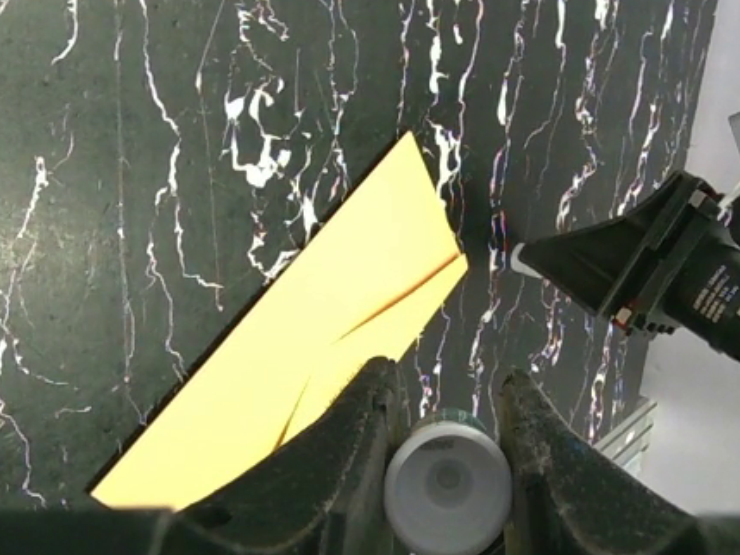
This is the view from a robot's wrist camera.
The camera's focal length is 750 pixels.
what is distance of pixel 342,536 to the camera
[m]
0.076
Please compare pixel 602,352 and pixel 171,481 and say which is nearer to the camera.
pixel 171,481
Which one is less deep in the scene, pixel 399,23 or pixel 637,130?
pixel 399,23
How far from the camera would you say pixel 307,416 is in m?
0.381
